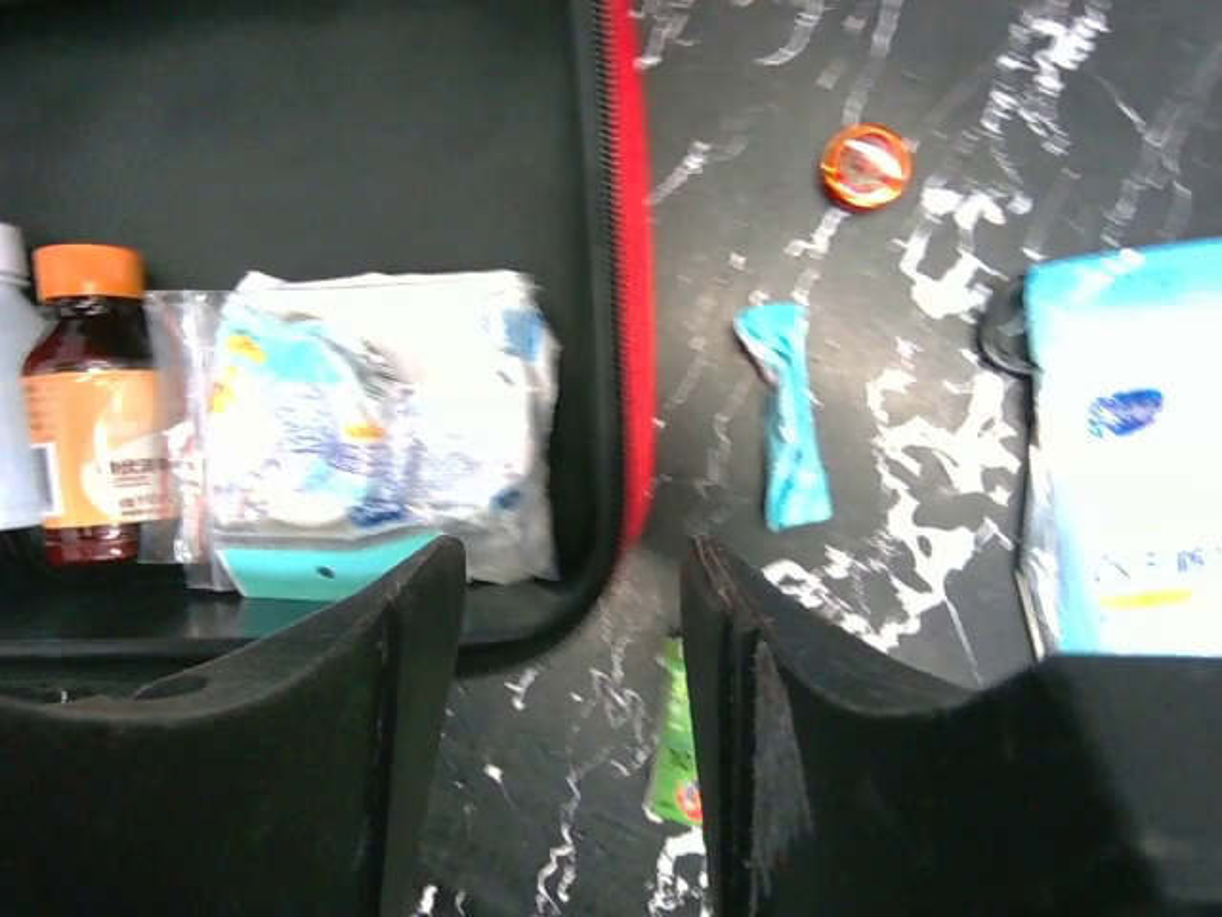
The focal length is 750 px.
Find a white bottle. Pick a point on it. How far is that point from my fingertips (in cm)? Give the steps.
Where the fingertips would meet: pixel (571, 550), depth ≈ 14.9 cm
White bottle: pixel (23, 325), depth ≈ 24.3 cm
Forward = object depth - fingertip depth = 24.3 - 14.9 = 9.4 cm
Right of the fingertips ≈ -18.5 cm
Down from the fingertips ≈ -6.3 cm
Distance = √(forward² + right² + down²) = √(9.4² + (-18.5)² + (-6.3)²) = 21.7 cm
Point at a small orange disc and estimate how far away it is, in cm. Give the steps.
Position in the image: (867, 161)
Edge pixels: (820, 167), (909, 167)
Size in the image = 909 - 820 = 89 px
True size ≈ 2.7 cm
Depth = focal length · true size / size in the image = 750 · 2.7 / 89 = 22.8 cm
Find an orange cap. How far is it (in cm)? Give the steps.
Position in the image: (65, 268)
Edge pixels: (88, 244), (89, 294)
Size in the image = √((89 - 88)² + (294 - 244)²) = 50 px
True size ≈ 1.5 cm
Depth = focal length · true size / size in the image = 750 · 1.5 / 50 = 22.5 cm
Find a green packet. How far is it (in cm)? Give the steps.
Position in the image: (673, 801)
Edge pixels: (674, 639), (674, 820)
Size in the image = 820 - 639 = 181 px
True size ≈ 5.8 cm
Depth = focal length · true size / size in the image = 750 · 5.8 / 181 = 24.0 cm
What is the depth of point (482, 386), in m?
0.217
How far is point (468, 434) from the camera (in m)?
0.215
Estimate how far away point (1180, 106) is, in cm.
22.6
